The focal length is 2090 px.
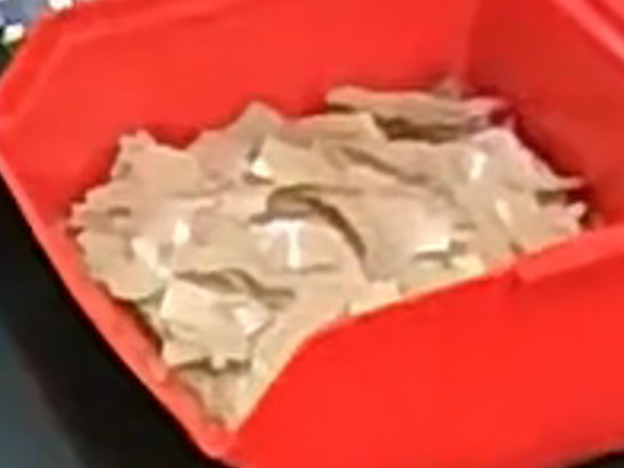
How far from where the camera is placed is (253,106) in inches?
19.09

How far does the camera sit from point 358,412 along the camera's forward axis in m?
0.39

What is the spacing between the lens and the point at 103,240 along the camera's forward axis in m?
0.46

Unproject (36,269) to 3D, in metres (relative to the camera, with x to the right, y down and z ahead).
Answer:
(-0.059, 0.007, 0.444)

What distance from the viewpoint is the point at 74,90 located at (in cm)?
46.8

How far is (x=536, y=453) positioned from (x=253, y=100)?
0.11m

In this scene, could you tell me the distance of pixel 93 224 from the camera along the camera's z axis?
0.47 meters

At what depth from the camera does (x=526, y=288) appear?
1.265 feet

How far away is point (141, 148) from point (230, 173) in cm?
2.2

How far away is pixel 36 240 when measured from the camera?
0.45 metres

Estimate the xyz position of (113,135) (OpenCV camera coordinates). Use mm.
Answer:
(-46, -23, 480)

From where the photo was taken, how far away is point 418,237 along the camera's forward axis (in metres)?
0.47

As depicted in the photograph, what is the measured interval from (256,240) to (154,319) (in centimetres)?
3.2

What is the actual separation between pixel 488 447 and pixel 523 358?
0.03m

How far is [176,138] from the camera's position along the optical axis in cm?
48.8

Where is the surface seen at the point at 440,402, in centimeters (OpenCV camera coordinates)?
(2.4, 3.2, 39.8)
